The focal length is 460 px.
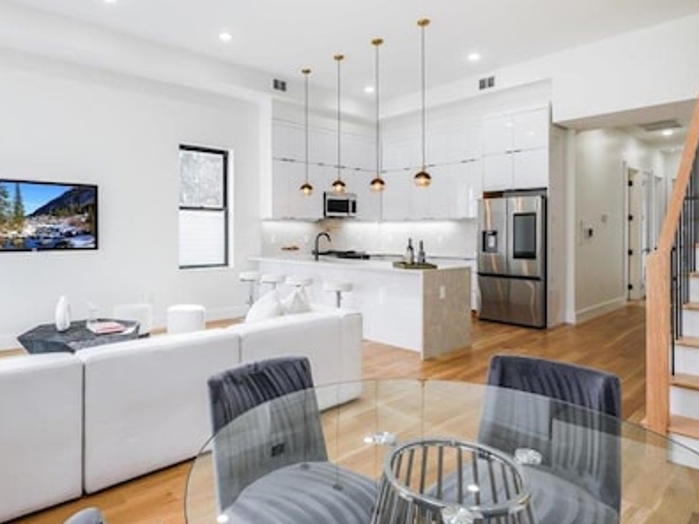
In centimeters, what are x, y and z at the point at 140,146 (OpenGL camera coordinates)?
(-266, 147, -542)

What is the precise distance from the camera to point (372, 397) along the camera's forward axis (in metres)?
2.49

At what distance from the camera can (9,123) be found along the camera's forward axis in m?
4.39

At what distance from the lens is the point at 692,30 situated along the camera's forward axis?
15.9 feet

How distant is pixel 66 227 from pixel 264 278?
7.80ft

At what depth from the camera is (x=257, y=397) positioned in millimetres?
1820

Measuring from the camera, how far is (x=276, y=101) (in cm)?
657

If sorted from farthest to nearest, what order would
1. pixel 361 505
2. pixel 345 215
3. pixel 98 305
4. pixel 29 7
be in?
pixel 345 215, pixel 98 305, pixel 29 7, pixel 361 505

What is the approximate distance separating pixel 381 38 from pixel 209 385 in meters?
4.68

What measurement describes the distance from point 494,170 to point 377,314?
291 cm

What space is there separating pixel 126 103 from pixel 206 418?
4.36 meters

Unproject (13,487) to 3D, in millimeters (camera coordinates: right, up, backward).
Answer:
(-1501, -996, -1955)

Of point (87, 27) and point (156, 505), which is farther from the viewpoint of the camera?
point (87, 27)

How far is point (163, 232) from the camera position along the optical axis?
571cm

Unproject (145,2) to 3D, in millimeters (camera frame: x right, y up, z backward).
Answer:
(-1968, 2490, -4027)

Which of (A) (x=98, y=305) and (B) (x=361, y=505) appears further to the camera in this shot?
(A) (x=98, y=305)

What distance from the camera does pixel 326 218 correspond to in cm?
762

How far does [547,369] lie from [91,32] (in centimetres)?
520

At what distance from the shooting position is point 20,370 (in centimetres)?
193

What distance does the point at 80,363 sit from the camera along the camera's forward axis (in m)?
2.10

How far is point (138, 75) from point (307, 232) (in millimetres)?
3541

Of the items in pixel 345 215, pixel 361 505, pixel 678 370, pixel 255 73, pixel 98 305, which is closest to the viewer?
pixel 361 505
